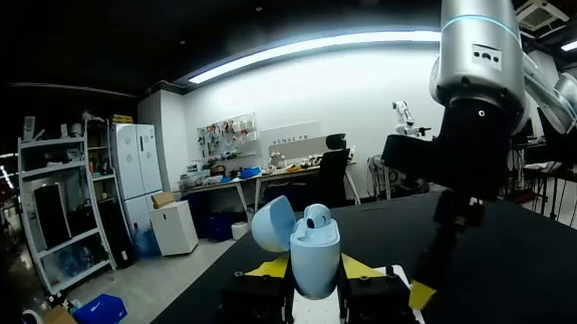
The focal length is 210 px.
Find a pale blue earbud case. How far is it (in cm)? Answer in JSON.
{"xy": [314, 260], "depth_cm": 8.8}
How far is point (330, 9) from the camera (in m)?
2.28
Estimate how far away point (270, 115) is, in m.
3.08
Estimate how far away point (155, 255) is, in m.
2.07
